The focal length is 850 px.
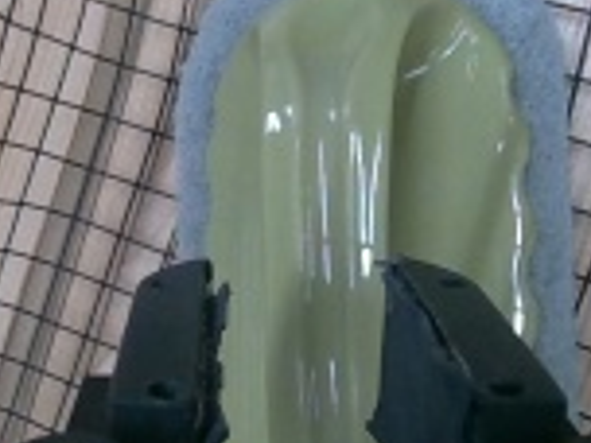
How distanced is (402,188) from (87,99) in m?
0.09

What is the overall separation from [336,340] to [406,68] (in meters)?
0.05

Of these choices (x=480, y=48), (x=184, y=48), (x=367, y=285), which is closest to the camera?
(x=367, y=285)

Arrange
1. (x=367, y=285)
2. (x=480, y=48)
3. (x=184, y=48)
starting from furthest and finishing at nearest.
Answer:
(x=184, y=48) → (x=480, y=48) → (x=367, y=285)

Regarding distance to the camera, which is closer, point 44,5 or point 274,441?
point 274,441

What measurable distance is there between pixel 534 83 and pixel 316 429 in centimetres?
7.6

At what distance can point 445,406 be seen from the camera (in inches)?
3.19

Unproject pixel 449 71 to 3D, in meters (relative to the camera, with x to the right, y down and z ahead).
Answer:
(0.027, -0.027, 0.159)

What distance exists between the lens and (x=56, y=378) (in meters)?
0.21

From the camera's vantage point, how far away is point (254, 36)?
16.1 centimetres

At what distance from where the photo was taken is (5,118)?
8.40 inches

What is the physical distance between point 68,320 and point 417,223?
0.10 meters

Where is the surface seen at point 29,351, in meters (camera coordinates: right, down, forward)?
(-0.068, 0.033, 0.209)

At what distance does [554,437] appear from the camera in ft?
0.25

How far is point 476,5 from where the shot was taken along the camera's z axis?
16.5 centimetres

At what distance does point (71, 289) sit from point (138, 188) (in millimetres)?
31

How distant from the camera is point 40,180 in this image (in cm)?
21.1

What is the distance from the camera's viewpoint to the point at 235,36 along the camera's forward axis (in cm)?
17.4

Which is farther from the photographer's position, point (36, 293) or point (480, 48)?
point (36, 293)

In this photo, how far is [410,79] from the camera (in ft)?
0.50

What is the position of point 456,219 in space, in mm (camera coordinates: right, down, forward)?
(29, 0, 157)

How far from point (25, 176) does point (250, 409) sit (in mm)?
98

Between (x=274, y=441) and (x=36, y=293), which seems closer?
(x=274, y=441)
